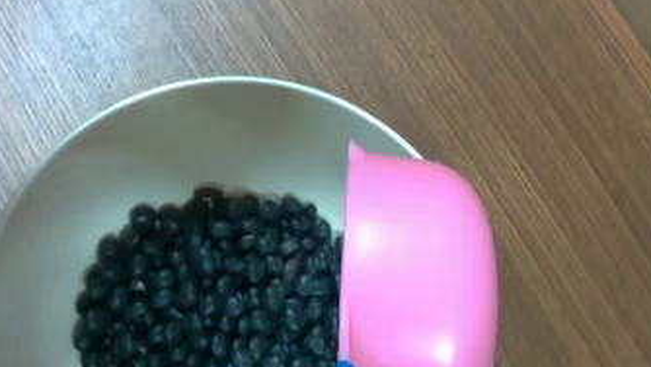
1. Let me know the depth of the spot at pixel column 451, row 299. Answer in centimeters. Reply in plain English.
The camera is 12.5 cm from the spot at pixel column 451, row 299.
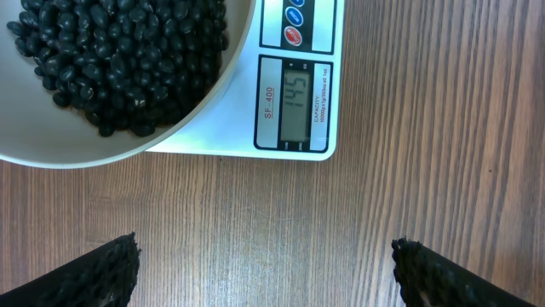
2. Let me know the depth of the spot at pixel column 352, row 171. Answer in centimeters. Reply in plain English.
The camera is 22.3 cm from the spot at pixel column 352, row 171.
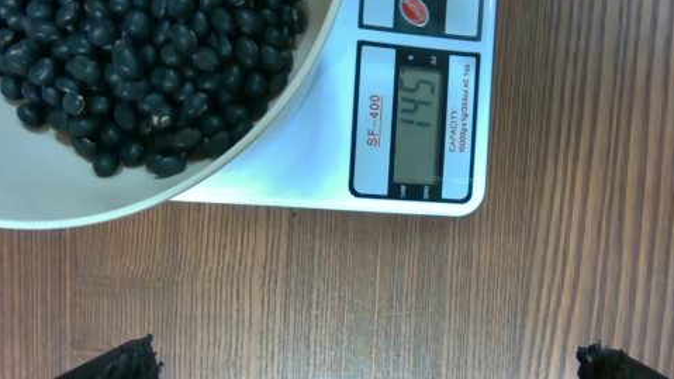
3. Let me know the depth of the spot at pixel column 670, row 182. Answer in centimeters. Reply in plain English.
The camera is 21.0 cm from the spot at pixel column 670, row 182.
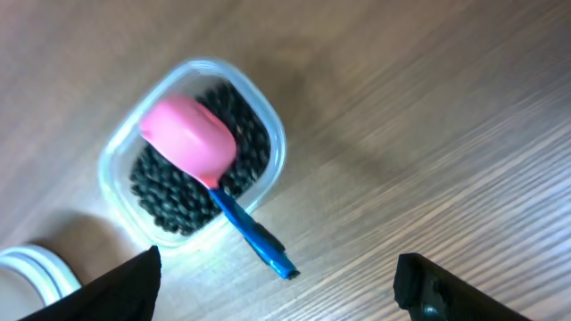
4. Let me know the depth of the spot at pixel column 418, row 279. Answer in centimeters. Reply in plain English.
The camera is 8.2 cm from the spot at pixel column 418, row 279.
